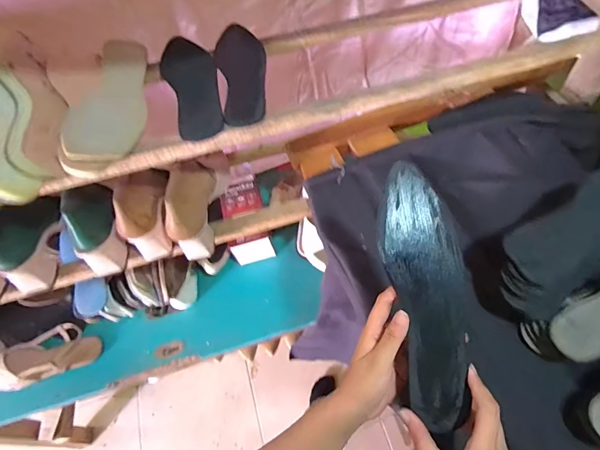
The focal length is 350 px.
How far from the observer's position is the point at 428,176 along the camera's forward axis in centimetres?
61.5

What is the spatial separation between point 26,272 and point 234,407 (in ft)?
2.993

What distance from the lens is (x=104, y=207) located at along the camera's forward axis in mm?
619

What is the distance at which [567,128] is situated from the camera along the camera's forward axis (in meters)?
0.616

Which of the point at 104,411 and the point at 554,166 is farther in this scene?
the point at 104,411

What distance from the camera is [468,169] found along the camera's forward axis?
60.7cm

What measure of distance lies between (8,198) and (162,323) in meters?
0.486

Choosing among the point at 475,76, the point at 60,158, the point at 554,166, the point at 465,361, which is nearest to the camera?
the point at 465,361

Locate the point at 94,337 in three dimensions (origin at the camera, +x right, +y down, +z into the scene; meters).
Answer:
(-0.459, 0.256, 0.848)

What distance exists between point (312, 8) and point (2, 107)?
68.8 centimetres

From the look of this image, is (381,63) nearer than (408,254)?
No

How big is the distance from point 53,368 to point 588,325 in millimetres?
981

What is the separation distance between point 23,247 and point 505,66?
0.786 m

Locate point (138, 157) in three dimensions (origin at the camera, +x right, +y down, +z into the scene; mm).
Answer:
(-202, -87, 474)

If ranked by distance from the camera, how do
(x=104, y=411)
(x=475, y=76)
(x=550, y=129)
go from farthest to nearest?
(x=104, y=411) > (x=550, y=129) > (x=475, y=76)

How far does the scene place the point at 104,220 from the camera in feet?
2.016

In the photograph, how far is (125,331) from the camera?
0.855 m

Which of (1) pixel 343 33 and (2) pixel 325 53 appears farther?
(2) pixel 325 53

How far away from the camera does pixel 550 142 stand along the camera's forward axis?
59.5 centimetres

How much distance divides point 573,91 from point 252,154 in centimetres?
69.0

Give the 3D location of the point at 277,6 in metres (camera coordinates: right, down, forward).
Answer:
(-0.047, -0.512, 0.830)

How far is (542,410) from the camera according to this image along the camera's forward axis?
0.418m

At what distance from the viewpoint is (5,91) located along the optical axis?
486mm
